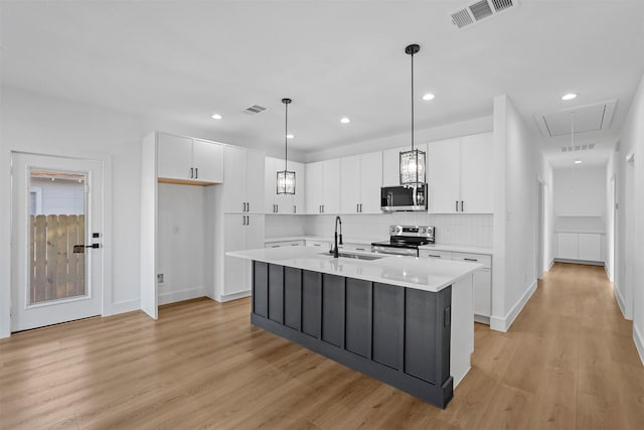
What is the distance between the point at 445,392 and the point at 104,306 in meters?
4.26

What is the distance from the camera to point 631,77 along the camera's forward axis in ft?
10.3

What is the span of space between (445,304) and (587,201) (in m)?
9.19

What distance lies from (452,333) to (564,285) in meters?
5.19

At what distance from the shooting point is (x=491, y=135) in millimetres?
4156

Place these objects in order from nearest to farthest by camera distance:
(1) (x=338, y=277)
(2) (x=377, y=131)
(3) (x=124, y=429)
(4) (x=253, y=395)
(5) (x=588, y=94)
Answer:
1. (3) (x=124, y=429)
2. (4) (x=253, y=395)
3. (1) (x=338, y=277)
4. (5) (x=588, y=94)
5. (2) (x=377, y=131)

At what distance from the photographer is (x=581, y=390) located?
2494 millimetres

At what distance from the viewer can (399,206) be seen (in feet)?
16.5

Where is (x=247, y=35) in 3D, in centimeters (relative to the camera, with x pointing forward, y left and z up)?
(252, 59, 142)

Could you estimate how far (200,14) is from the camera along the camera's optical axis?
2.25 metres

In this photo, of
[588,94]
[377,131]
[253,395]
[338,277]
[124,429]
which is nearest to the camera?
[124,429]

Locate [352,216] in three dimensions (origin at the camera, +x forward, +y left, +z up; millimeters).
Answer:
(6266, -606, -20)

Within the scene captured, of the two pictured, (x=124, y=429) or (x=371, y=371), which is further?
(x=371, y=371)

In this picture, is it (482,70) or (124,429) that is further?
(482,70)

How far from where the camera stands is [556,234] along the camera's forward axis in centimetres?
898

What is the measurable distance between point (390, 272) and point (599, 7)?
2287 mm

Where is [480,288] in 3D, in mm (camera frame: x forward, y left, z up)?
(3953, -1974, -915)

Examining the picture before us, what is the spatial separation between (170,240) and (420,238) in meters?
3.97

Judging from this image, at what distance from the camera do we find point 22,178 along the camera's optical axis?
3641mm

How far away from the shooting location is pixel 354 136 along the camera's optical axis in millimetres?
5723

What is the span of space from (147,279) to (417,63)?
424 cm

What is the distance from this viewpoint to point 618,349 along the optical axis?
3234mm

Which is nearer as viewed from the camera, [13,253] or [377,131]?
[13,253]
